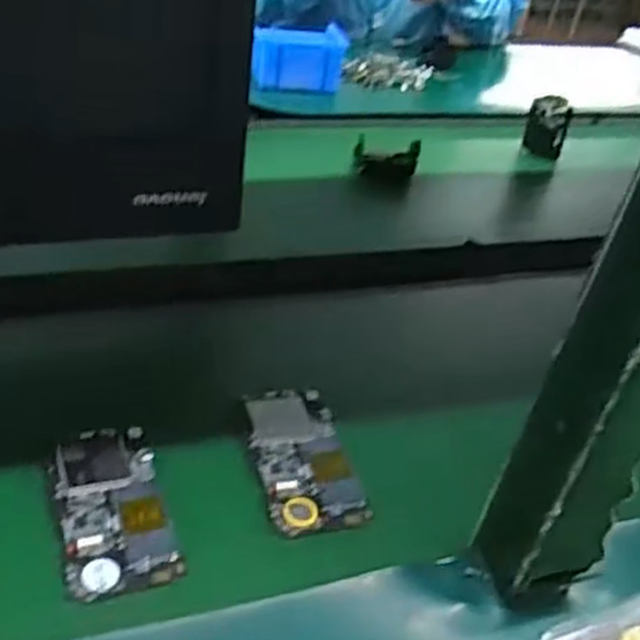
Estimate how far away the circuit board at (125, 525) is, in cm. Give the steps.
Edges: (91, 430), (130, 592)
Physical span ≈ 10.1 cm
Span in pixels = √((130 − 91)² + (592 − 430)²) = 167 px
Focal length ≈ 820 px
Depth = focal length × physical span ÷ span in pixels = 820 × 10.1 ÷ 167 = 49.6 cm
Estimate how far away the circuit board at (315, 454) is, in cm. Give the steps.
Edges: (282, 389), (327, 531)
Physical span ≈ 10.0 cm
Span in pixels = √((327 − 282)² + (531 − 389)²) = 149 px
Depth = focal length × physical span ÷ span in pixels = 820 × 10.0 ÷ 149 = 55.0 cm
